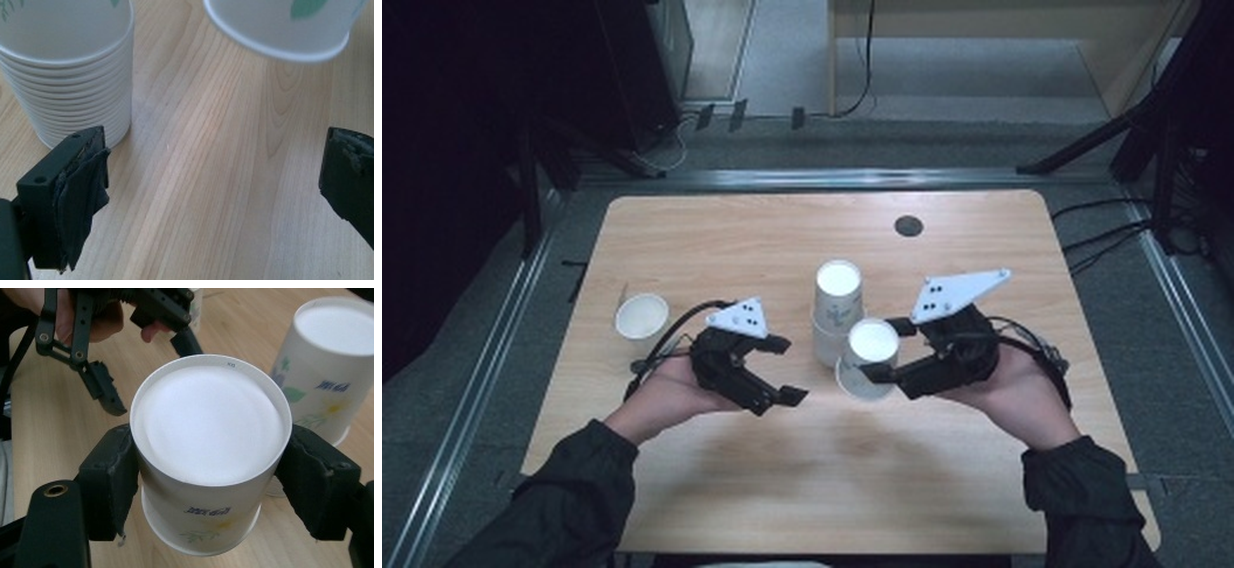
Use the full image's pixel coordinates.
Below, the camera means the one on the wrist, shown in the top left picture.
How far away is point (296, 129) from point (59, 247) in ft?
0.738

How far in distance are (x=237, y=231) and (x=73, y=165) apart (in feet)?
0.490

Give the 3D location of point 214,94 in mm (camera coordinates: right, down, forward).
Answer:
(24, -41, 255)

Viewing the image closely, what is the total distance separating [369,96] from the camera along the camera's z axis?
0.290m

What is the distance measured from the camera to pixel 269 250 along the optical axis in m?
0.196

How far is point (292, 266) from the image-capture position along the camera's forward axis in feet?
0.635

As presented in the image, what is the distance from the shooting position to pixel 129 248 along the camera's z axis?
0.181m

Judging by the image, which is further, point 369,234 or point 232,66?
point 232,66

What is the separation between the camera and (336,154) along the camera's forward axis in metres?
0.080

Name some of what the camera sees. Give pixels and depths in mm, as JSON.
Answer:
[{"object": "table", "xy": [216, 179], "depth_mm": 215}]

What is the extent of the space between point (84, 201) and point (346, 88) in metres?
0.290

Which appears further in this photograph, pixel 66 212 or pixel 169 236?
pixel 169 236

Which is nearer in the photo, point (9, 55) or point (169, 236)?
point (9, 55)

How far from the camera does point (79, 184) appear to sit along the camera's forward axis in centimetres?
7.9

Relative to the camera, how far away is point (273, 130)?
9.70 inches

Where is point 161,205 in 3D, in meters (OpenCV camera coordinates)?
(-0.018, 0.046, 0.198)

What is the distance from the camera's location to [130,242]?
183 millimetres

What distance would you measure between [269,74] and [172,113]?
11.1 cm
